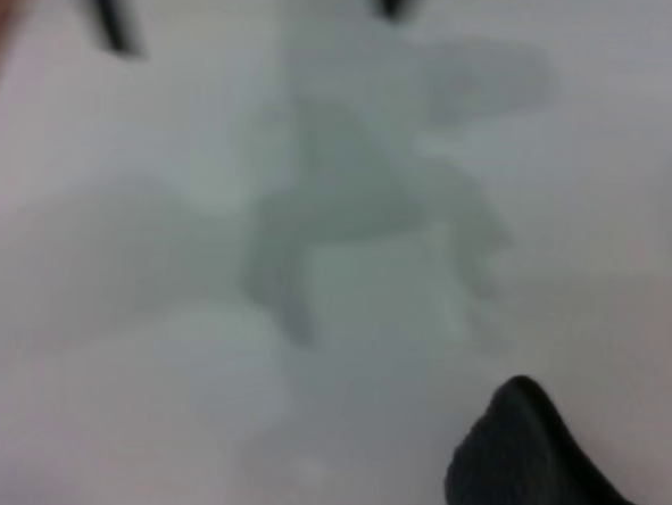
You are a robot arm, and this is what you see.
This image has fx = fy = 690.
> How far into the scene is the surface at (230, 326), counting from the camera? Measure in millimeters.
about 271mm
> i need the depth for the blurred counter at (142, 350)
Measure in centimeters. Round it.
about 26cm
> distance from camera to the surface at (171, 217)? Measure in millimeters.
about 305mm
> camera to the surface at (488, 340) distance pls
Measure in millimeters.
about 267mm
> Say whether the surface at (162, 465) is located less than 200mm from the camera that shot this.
no
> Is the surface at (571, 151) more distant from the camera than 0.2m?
yes
